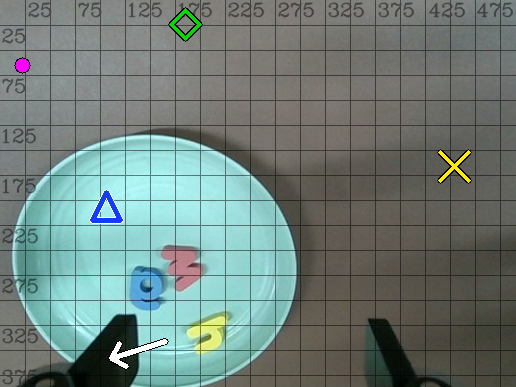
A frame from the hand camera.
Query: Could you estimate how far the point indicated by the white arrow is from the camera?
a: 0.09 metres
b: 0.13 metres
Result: b
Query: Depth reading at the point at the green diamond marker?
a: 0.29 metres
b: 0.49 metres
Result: a
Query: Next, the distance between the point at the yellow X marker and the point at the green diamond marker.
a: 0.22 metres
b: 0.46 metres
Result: a
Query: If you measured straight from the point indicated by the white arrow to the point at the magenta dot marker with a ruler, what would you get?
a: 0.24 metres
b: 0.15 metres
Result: a
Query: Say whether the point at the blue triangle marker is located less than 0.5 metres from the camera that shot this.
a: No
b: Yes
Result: b
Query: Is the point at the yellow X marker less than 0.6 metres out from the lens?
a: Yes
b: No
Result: a
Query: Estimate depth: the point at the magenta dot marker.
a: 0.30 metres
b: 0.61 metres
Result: a
